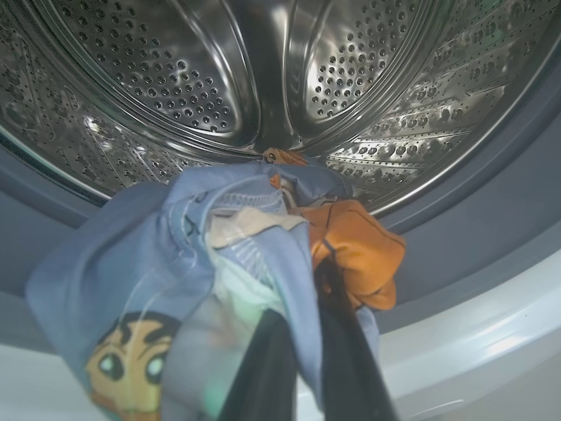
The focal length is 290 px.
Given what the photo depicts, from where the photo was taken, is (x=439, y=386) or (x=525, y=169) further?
(x=439, y=386)

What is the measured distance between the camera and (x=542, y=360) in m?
0.178

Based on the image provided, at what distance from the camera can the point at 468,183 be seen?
7.48 inches

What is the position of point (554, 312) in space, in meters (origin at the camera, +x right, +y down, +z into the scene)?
(0.185, 0.070, 0.168)

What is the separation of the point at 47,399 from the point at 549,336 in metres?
0.292

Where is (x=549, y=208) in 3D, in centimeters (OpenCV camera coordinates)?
(14.5, -0.1, 13.4)

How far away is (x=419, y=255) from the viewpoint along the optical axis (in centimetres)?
18.1

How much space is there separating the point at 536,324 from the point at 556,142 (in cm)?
12.5

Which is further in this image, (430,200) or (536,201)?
(430,200)

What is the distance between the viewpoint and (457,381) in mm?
194

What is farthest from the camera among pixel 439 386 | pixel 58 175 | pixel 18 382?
pixel 439 386

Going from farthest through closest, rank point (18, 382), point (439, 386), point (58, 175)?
point (439, 386) → point (58, 175) → point (18, 382)

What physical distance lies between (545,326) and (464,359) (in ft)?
0.196

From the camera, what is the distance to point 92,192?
17.6cm

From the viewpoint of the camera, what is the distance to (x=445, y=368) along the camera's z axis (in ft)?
0.634

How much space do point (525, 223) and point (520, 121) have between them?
76 millimetres

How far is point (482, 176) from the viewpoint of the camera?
18.4cm

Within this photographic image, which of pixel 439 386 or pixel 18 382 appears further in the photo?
pixel 439 386

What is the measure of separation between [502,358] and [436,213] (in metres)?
0.115

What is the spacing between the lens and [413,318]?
15.2 centimetres

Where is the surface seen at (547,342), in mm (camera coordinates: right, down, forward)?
(187, 93, 174)

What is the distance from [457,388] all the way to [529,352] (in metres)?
0.058

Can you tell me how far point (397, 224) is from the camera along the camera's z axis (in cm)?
21.5
